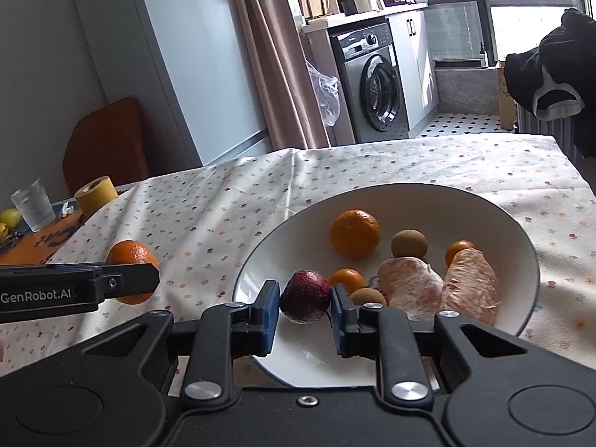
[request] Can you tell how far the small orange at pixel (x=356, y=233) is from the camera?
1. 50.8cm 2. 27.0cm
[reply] 2
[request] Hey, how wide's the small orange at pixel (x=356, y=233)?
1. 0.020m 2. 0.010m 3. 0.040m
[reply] 3
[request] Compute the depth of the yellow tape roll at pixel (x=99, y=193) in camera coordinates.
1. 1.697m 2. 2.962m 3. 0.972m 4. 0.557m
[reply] 4
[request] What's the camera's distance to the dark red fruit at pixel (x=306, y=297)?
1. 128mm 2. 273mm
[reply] 1
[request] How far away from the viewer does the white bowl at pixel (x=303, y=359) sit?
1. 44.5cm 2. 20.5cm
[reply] 2
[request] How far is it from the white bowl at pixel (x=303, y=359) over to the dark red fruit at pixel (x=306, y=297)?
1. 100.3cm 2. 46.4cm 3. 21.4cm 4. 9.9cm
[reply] 4
